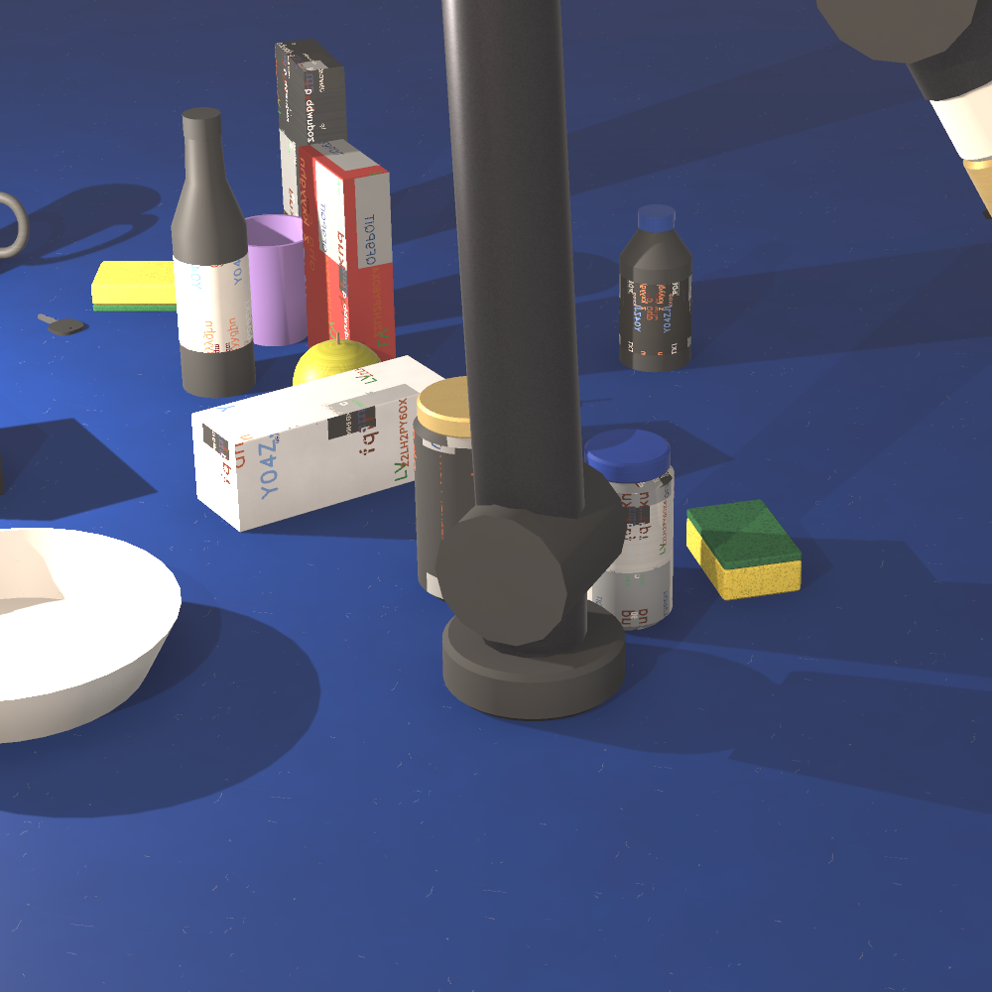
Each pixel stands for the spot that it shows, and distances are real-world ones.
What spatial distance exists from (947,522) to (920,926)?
511mm

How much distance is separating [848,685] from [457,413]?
12.52 inches

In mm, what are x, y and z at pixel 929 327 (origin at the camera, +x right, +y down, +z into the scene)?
(367, -142, 2360)

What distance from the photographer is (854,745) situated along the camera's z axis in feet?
5.781

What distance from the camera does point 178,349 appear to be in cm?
234.5

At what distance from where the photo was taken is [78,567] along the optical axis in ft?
6.375

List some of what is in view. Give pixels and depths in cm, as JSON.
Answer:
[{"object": "key", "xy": [62, 325], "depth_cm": 238.7}, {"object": "sponge", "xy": [743, 550], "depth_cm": 193.7}]

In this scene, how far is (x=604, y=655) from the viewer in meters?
1.800

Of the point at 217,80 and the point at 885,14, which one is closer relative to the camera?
the point at 885,14

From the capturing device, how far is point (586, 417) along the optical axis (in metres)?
2.211

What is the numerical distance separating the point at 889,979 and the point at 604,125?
1.456 meters

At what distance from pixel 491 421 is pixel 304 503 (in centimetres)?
36.1

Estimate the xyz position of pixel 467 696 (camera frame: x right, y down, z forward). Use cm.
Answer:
(-1.8, 13.0, 180.4)

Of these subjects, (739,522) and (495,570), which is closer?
(495,570)

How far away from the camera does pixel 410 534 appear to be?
2034 mm

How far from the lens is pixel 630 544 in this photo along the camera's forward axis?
186.4cm

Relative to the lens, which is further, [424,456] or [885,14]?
[424,456]

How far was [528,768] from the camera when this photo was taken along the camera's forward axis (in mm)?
1745
